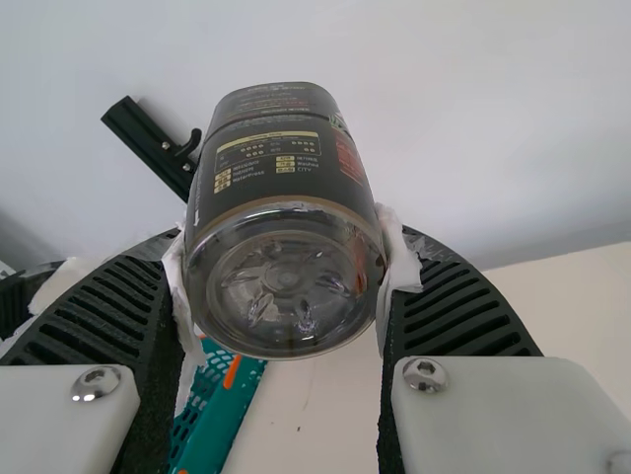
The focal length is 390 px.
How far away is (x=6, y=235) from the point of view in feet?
3.496

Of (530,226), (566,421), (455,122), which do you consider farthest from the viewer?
(530,226)

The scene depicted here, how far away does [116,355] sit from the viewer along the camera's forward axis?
0.246 feet

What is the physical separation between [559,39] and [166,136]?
0.507 m

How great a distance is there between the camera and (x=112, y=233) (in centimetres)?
86.9

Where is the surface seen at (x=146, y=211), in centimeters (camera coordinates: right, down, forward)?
(-33.7, -4.9, 76.5)

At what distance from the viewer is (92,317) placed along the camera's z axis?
0.082 metres

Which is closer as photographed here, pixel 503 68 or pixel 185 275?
pixel 185 275

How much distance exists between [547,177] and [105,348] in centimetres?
50.0

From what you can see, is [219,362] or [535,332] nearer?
[535,332]

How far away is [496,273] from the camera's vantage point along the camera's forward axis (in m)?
0.510

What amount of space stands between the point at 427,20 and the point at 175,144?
1.276 feet

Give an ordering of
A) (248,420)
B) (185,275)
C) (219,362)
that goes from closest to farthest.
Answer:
1. (185,275)
2. (248,420)
3. (219,362)

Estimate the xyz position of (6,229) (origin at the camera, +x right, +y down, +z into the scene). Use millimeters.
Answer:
(-838, -18, 1034)

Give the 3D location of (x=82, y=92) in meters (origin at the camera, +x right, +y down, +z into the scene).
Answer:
(-0.363, -0.223, 0.594)

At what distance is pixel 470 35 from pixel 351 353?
43.1cm

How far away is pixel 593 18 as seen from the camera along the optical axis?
34.2 cm

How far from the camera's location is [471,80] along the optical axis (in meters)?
0.411

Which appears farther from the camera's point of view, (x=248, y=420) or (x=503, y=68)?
(x=248, y=420)

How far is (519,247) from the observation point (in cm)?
53.0

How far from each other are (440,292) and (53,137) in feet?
2.649

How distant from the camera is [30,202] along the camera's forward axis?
35.11 inches

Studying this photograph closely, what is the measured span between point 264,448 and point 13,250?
1.033 metres
